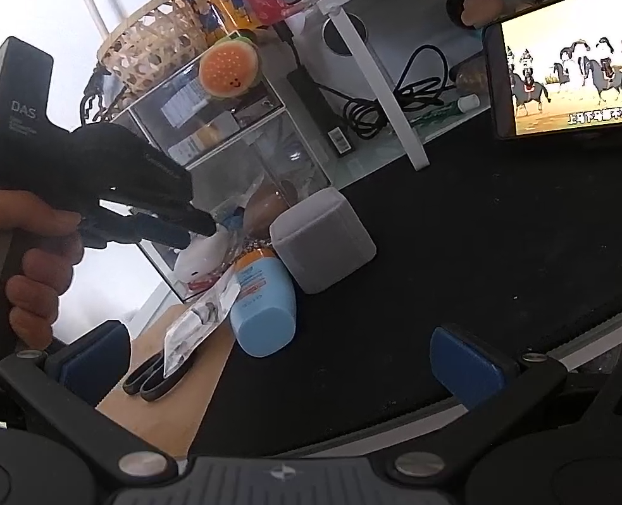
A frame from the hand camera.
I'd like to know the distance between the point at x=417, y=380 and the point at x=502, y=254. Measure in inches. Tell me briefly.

2.9 inches

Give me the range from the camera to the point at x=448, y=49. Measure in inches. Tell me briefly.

21.3 inches or so.

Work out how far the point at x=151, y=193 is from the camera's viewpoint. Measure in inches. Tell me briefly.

10.3 inches from the camera.

